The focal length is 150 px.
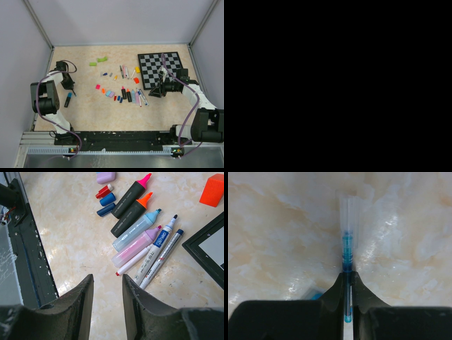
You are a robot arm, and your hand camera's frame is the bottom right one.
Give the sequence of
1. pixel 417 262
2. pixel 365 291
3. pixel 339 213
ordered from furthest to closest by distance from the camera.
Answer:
pixel 417 262 > pixel 339 213 > pixel 365 291

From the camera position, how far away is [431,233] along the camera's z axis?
0.13 metres

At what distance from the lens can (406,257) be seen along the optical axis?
0.470 feet

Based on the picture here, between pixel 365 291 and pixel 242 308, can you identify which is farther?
pixel 365 291

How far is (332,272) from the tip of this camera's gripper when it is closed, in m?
0.02

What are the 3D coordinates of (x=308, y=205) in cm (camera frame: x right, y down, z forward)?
(-2.3, -3.8, 11.5)

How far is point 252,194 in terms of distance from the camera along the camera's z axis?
110mm

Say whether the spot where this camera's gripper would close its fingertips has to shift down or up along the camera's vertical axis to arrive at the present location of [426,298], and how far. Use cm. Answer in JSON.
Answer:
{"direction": "down", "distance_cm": 3.3}

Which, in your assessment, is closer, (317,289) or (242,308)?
(242,308)

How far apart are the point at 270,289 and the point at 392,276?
12.6cm

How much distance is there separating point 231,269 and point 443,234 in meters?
0.20

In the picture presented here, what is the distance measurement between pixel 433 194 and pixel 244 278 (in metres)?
0.18

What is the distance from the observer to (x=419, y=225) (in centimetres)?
12.6

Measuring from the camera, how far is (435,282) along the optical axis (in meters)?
0.16

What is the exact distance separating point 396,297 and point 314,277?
0.319 ft

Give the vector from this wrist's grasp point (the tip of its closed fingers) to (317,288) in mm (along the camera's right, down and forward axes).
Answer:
(-33, 14, 11)

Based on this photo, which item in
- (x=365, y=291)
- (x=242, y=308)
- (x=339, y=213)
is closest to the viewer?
(x=242, y=308)

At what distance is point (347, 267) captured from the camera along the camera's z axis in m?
0.14

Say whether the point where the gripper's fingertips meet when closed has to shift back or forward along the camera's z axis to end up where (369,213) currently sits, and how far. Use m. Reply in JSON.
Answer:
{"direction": "back", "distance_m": 0.029}

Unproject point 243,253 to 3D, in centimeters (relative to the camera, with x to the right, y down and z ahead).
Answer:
(-8.3, -0.2, 13.5)

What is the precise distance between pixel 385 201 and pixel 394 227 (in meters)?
0.02

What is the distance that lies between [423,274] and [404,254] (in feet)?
0.13

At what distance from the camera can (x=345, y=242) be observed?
13.0 cm

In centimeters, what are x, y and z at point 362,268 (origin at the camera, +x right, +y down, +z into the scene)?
(2.2, 1.2, 14.8)

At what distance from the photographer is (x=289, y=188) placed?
10.9 centimetres

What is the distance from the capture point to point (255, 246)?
131 millimetres

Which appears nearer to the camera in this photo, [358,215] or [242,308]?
[242,308]
